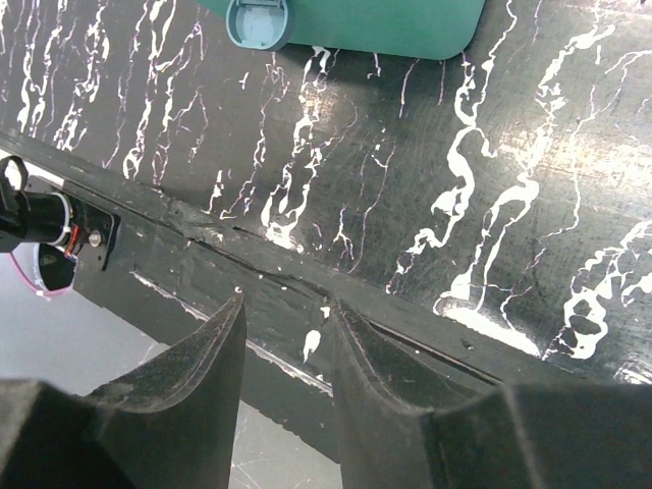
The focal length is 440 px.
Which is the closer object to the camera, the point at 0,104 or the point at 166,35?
the point at 166,35

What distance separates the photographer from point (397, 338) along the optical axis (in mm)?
344

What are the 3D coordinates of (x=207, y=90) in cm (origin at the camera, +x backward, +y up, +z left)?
(-43.3, 15.4, 11.9)

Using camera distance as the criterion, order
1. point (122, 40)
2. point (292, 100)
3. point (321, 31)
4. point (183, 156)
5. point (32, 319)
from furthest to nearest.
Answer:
point (32, 319) → point (122, 40) → point (183, 156) → point (292, 100) → point (321, 31)

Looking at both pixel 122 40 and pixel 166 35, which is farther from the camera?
pixel 122 40

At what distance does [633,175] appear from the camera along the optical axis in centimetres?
27.8

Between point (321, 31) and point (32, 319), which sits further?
point (32, 319)

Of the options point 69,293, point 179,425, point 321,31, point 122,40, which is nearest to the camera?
point 179,425

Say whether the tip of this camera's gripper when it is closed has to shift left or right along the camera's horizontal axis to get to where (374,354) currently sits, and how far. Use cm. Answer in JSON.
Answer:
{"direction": "right", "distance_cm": 2.4}

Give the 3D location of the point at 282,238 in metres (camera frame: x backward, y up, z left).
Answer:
(-0.391, 0.005, 0.039)

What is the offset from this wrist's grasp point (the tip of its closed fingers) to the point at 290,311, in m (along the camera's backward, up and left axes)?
(-0.241, -0.038, 0.018)

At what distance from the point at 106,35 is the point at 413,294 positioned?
46.9cm

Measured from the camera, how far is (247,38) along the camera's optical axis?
0.917ft

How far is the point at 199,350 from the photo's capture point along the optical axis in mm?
94

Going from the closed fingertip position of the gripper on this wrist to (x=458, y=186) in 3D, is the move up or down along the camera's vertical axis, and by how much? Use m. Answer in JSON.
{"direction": "up", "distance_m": 0.062}

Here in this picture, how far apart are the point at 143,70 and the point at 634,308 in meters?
0.495

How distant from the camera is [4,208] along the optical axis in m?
0.433

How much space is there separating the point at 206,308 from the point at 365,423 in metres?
0.375

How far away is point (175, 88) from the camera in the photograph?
454mm

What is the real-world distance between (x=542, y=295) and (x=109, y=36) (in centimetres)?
53.0

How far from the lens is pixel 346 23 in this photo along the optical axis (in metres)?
0.293

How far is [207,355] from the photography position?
0.093m

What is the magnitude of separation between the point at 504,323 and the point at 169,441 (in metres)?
0.287

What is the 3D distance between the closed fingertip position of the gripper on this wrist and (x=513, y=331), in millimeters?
214

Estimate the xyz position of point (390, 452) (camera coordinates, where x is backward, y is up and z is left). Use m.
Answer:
(-0.063, -0.029, -0.009)

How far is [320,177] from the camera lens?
375mm

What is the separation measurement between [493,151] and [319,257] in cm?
15.4
